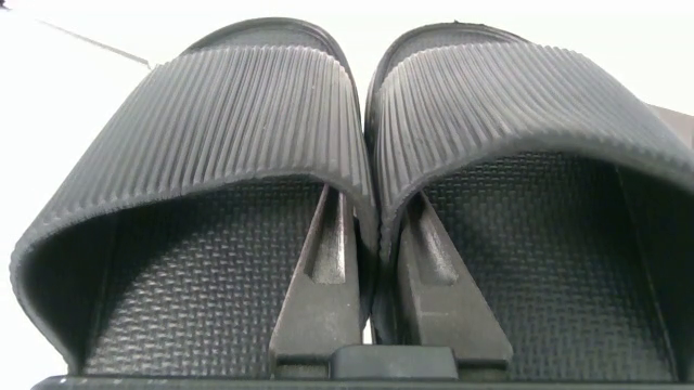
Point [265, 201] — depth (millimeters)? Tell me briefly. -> The distance from the camera to point [265, 201] is 143 millimeters.
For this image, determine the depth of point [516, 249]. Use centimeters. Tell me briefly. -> Point [516, 249] is at a depth of 13.4 centimeters.
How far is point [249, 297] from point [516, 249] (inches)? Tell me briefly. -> The real-world distance between point [249, 297] and point [516, 249] is approximately 4.0 inches.
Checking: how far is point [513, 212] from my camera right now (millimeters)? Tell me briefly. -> Point [513, 212] sits 140 millimeters from the camera.
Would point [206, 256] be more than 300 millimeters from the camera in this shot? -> No.
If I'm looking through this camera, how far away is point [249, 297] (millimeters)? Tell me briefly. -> Point [249, 297] has a depth from the camera of 124 millimeters.
